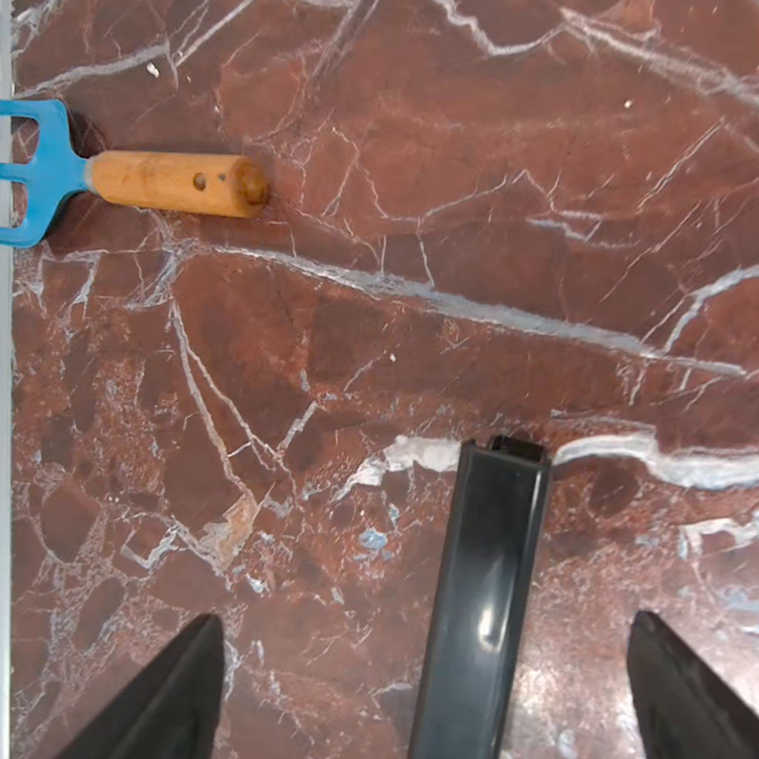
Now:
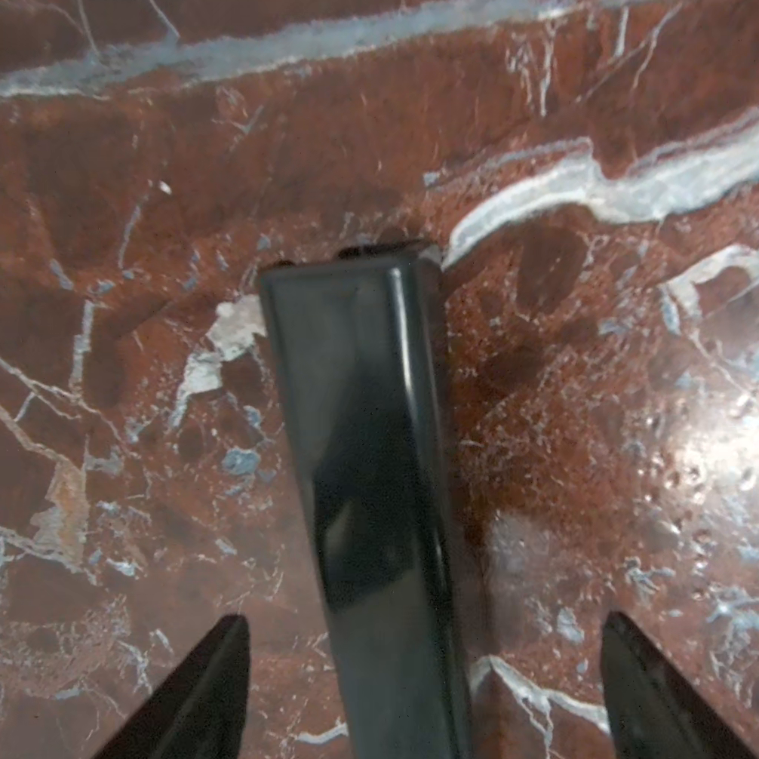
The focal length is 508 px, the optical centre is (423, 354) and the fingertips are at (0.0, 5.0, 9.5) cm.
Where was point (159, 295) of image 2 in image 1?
[362, 415]
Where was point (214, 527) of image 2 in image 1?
[335, 579]
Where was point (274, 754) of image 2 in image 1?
out of view
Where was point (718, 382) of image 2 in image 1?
[704, 601]
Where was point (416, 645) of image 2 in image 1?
[481, 709]
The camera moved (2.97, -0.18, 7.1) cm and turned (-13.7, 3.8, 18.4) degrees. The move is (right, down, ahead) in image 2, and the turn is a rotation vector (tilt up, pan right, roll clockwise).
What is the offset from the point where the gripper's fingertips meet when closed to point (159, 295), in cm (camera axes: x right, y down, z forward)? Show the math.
Match in image 1: (362, 415)
Lens distortion: small
Without the rotation = (362, 415) rotated by (13.7, -3.8, -18.4) degrees = (331, 317)
Parallax in x = 331 - 159 = 172 px
Pixels from centre = 331 - 423 = -92 px
Depth = (focal length × move right - pixels from centre × move ahead) / parallax = (508 × 2.97 - (-92) × 7.1) / 172 = (1508.76 - (-653.2)) / 172 = 2161.96 / 172 = 12.6 cm
Right of the camera = (x - centre x) × depth / focal length = (159 - 423) × 12.6 / 508 = -6.5 cm
Down from the camera = (y - centre y) × depth / focal length = (295 - 354) × 12.6 / 508 = -1.5 cm
Offset = (right, down, depth) - fingertips = (-6.5, -1.5, 12.6) - (0.0, 5.0, 9.5) = (-6.5, -6.5, 3.1) cm
If I closed now, would that point be between the fingertips? no
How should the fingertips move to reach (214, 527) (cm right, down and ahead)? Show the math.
Match in image 1: (335, 579)
Lens distortion: small
Without the rotation = (335, 579) rotated by (13.7, -3.8, -18.4) degrees = (361, 468)
Parallax in x = 361 - 214 = 147 px
Pixels from centre = 361 - 423 = -62 px
Depth = (focal length × move right - pixels from centre × move ahead) / parallax = (508 × 2.97 - (-62) × 7.1) / 147 = (1508.76 - (-440.2)) / 147 = 1948.96 / 147 = 13.3 cm
Right of the camera ≈ -5.5 cm
Down from the camera ≈ 4.3 cm
Offset = (right, down, depth) - fingertips = (-5.5, 4.3, 13.3) - (0.0, 5.0, 9.5) = (-5.5, -0.7, 3.8) cm
If I closed now, would that point be between the fingertips? no
